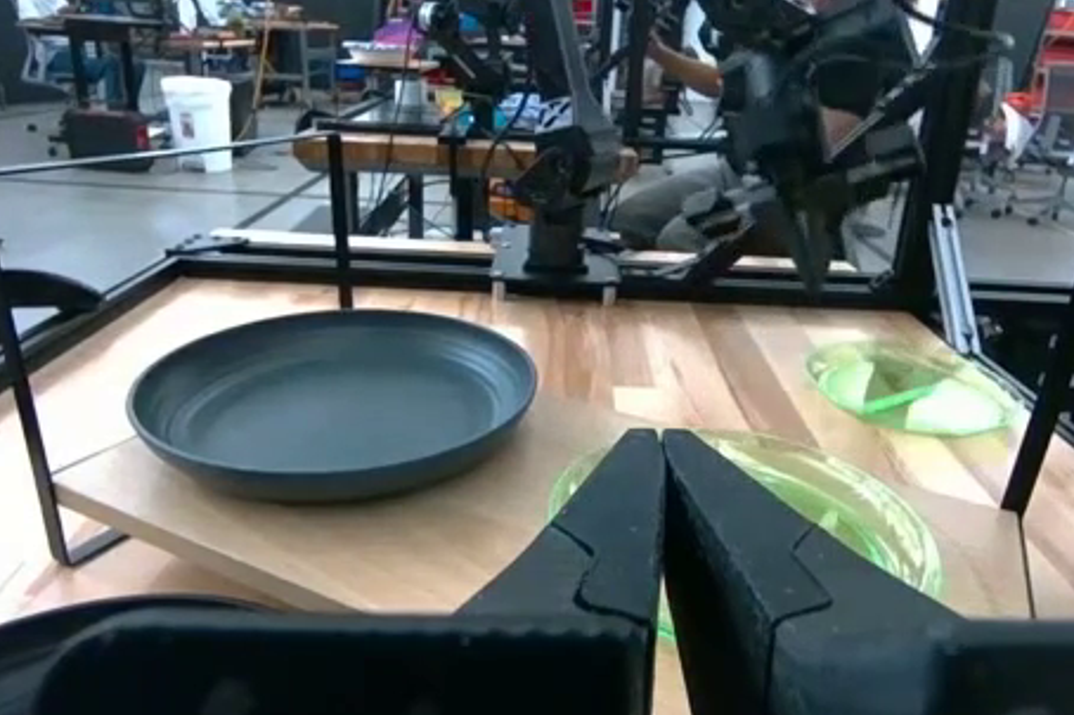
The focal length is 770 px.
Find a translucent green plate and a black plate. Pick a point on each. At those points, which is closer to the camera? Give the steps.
Translucent green plate: pixel (914, 394), depth ≈ 61.8 cm
Black plate: pixel (337, 406), depth ≈ 42.5 cm
Depths: 42.5 < 61.8
Closer to the camera: black plate
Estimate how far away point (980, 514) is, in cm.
37.0
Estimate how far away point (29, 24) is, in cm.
435.8
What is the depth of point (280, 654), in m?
0.034
